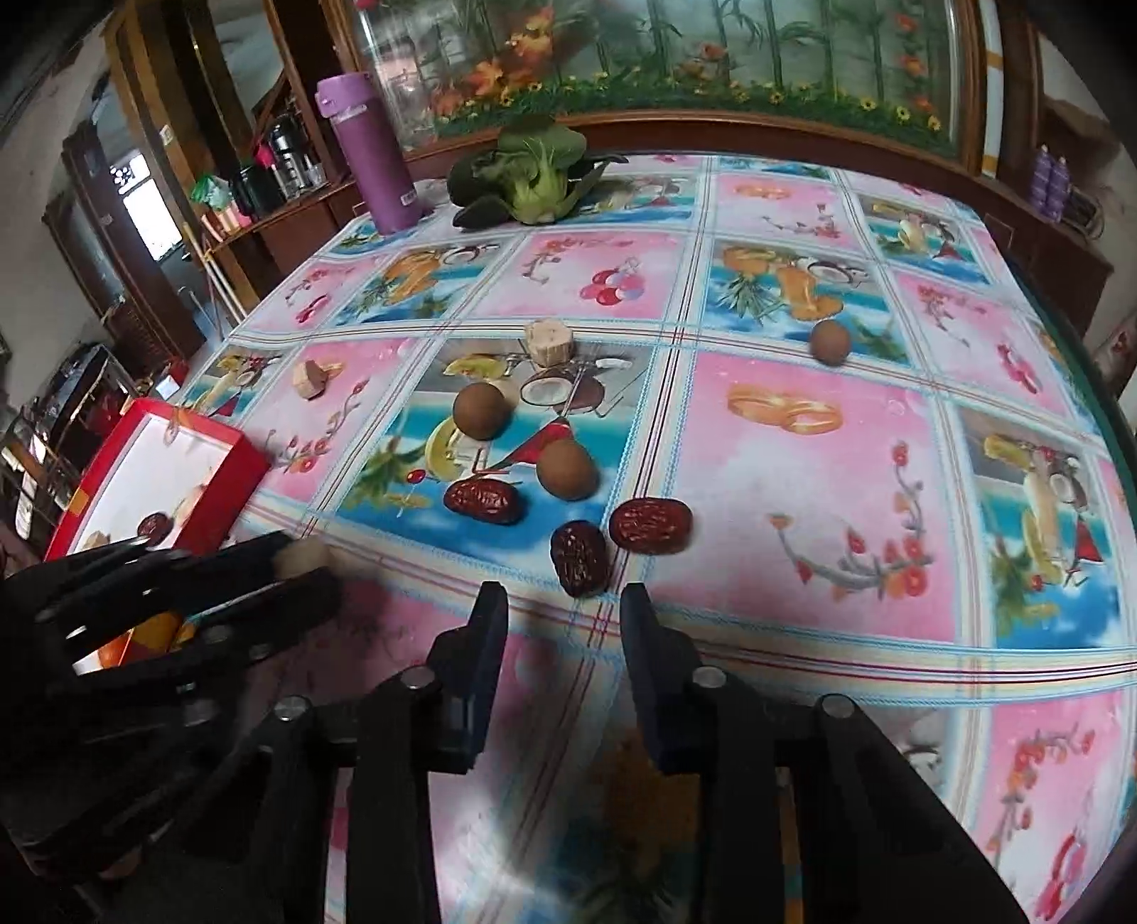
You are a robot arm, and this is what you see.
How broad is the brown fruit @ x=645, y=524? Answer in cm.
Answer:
1.9 cm
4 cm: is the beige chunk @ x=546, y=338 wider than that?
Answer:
no
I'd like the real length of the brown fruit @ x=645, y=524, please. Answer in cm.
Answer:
2.8 cm
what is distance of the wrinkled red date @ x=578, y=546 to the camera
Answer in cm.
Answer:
14.0 cm
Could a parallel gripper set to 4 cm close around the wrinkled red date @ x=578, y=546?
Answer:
yes
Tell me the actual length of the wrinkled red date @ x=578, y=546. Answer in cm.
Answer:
2.5 cm
